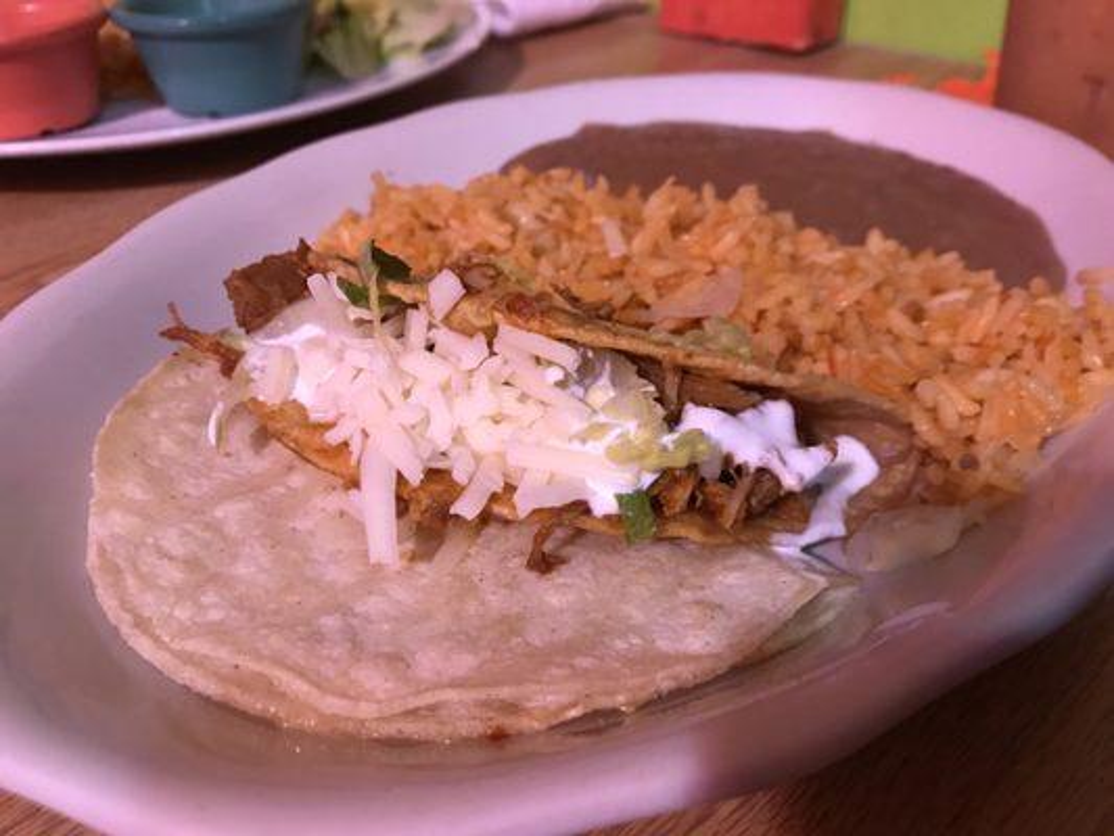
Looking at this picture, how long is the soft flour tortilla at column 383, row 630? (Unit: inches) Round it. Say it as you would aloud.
five inches

